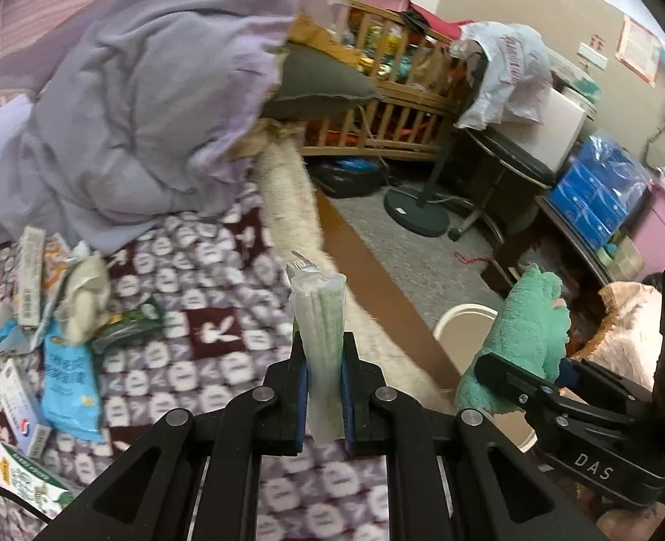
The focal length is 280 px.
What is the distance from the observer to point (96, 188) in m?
0.206

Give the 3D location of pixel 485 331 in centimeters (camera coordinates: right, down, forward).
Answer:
(28.3, 11.1, 45.5)

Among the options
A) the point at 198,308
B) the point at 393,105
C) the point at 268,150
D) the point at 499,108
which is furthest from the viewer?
the point at 393,105

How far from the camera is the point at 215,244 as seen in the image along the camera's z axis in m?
0.281

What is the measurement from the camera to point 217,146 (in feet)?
0.761

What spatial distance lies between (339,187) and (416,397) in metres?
1.043

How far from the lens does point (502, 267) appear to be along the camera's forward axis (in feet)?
3.296

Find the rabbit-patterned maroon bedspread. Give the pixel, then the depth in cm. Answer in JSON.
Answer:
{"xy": [199, 296], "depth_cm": 25.7}

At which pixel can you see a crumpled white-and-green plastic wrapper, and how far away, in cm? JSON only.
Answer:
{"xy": [320, 337], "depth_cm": 9.1}

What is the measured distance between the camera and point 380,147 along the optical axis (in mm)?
1118

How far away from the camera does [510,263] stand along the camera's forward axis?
3.181 feet

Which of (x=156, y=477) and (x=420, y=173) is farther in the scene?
(x=420, y=173)

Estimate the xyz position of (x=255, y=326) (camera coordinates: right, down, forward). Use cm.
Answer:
(-7.3, 5.3, 25.5)

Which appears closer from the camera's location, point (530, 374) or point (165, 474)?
point (165, 474)

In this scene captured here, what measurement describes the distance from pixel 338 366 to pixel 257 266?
0.193 meters

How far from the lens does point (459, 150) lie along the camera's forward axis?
1.370 metres

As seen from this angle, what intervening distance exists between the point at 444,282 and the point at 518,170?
533 mm

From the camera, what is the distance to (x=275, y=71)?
0.206 metres

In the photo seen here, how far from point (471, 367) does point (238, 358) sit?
17.9 centimetres
